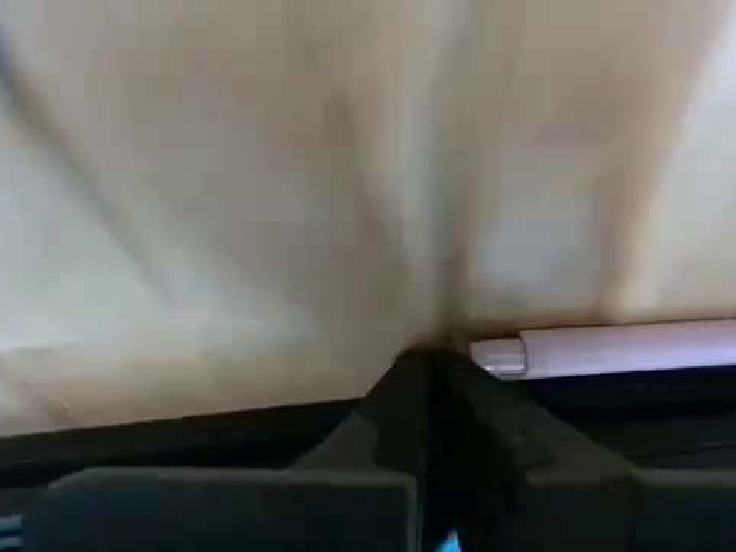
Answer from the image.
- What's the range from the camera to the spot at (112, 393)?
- 11.1 cm
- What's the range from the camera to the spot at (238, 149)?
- 7.5 cm
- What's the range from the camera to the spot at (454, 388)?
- 8.3 cm
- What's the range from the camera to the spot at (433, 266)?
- 9.2 cm
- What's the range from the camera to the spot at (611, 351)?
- 10.1 cm
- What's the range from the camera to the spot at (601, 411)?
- 10.6 cm
